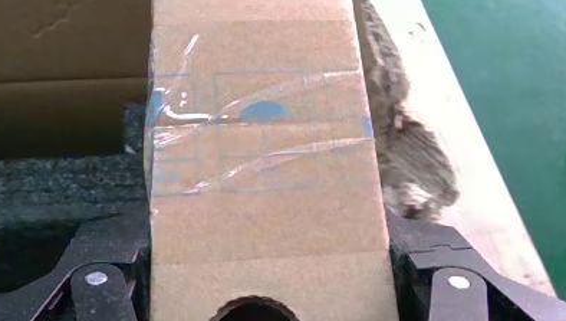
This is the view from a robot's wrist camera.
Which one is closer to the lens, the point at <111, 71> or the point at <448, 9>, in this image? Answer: the point at <111, 71>
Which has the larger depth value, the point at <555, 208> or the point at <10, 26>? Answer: the point at <555, 208>
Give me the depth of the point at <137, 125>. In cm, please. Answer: 35.4cm
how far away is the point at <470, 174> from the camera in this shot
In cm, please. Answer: 129.1cm
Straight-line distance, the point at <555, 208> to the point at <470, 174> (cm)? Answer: 20.8cm
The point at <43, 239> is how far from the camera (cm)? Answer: 32.0cm
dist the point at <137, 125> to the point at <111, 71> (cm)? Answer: 3.4cm
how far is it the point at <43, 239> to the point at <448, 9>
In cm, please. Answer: 141.2cm
